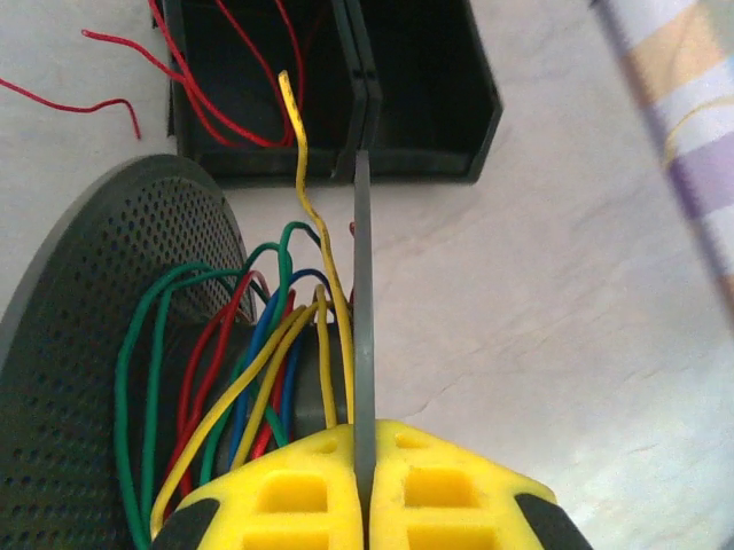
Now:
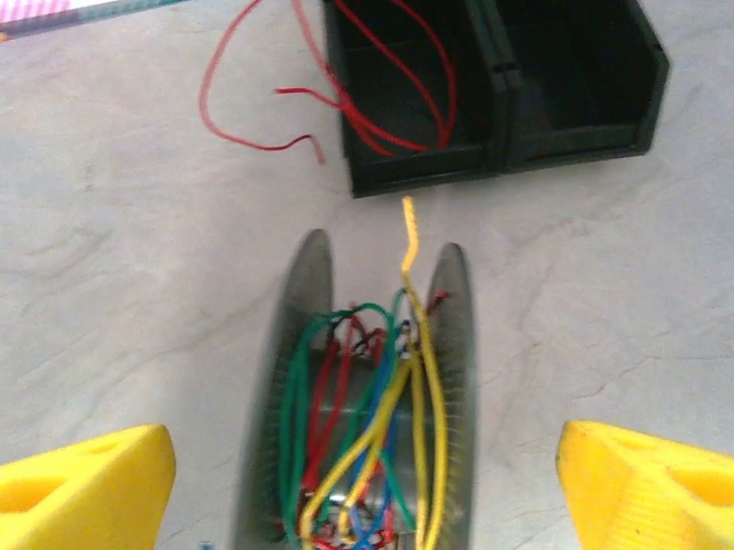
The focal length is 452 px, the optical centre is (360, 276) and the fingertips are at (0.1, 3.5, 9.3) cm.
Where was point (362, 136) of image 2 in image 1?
[201, 119]
